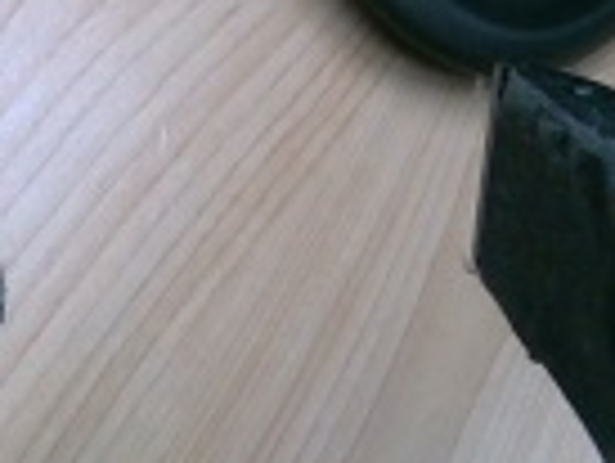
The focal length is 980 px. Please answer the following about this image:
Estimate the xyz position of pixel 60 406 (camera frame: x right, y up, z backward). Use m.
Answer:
(-0.048, -0.034, -0.187)

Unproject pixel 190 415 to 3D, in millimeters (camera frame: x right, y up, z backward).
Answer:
(-24, -36, -198)

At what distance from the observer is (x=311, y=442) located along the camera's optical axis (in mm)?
208

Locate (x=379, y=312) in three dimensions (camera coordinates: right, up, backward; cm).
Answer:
(1.5, -1.8, -22.8)

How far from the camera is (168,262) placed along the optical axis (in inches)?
8.25

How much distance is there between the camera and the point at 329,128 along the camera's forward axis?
0.243 meters

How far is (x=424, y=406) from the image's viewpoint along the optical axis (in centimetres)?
22.3

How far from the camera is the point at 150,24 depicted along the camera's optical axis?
0.764 ft

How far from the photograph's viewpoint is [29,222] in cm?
19.9

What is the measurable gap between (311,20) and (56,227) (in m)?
0.094

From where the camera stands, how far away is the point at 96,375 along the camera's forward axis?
19.3cm

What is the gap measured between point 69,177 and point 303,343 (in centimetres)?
6.2

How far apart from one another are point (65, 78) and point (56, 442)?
82mm

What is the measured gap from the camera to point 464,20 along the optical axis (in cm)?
25.6

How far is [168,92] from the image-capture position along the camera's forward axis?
0.227 m
